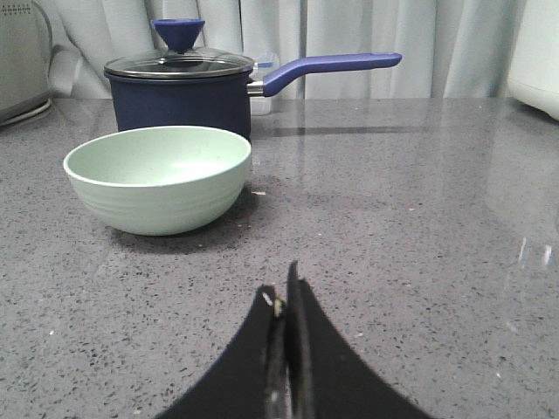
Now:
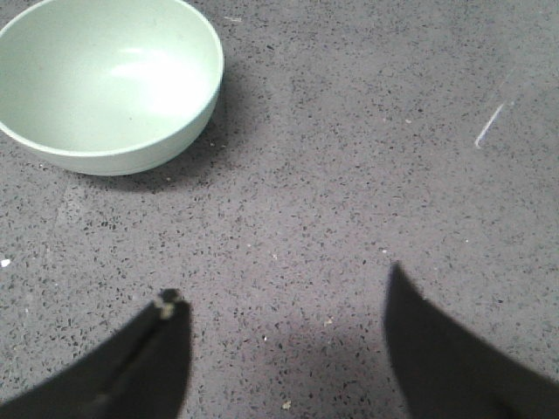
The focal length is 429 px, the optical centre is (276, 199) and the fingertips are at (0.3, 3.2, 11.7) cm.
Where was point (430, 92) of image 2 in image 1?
[426, 194]
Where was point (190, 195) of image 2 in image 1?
[219, 255]
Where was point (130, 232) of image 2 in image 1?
[162, 278]
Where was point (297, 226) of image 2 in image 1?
[319, 270]
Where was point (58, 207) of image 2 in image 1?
[99, 264]
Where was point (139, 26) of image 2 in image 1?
[187, 155]
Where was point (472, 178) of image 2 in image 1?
[481, 239]
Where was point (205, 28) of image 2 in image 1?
[238, 142]
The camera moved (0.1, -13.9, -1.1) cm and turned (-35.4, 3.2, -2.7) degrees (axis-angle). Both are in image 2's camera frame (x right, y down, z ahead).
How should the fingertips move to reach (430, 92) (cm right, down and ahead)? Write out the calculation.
Match in image 1: (426, 194)
Lens distortion: small
Without the rotation = (426, 194) rotated by (35.4, -3.2, 2.7) degrees = (437, -101)
Shift in y = -101 − 92 = -193 px
Pixels from centre = -101 − 199 = -300 px
Depth = (focal length × move down − pixels from centre × move ahead) / shift = (429 × (-13.9) − (-300) × (-1.1)) / (-193) = (-5963.1 − 330) / (-193) = -6293.1 / (-193) = 32.6 cm
Right of the camera = (x − centre x) × depth / focal length = (430 − 276) × 32.6 / 429 = 11.7 cm
Down from the camera = (y − centre y) × depth / focal length = (92 − 199) × 32.6 / 429 = -8.1 cm
Offset = (right, down, depth) − fingertips = (11.7, -8.1, 32.6) − (0.3, 3.2, 11.7) = (11.4, -11.3, 20.9) cm
Would the fingertips close on that exact spot? no
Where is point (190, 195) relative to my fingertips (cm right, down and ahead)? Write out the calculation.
Match in image 1: (219, 255)
Lens distortion: small
Without the rotation = (219, 255) rotated by (35.4, -3.2, 2.7) degrees = (189, -34)
Shift in y = -34 − 195 = -229 px
Pixels from centre = -34 − 199 = -233 px
Depth = (focal length × move down − pixels from centre × move ahead) / shift = (429 × (-13.9) − (-233) × (-1.1)) / (-229) = (-5963.1 − 256.3) / (-229) = -6219.4 / (-229) = 27.2 cm
Right of the camera = (x − centre x) × depth / focal length = (190 − 276) × 27.2 / 429 = -5.5 cm
Down from the camera = (y − centre y) × depth / focal length = (195 − 199) × 27.2 / 429 = -0.3 cm
Offset = (right, down, depth) − fingertips = (-5.5, -0.3, 27.2) − (0.3, 3.2, 11.7) = (-5.8, -3.5, 15.5) cm
Would the fingertips close on that exact spot? no
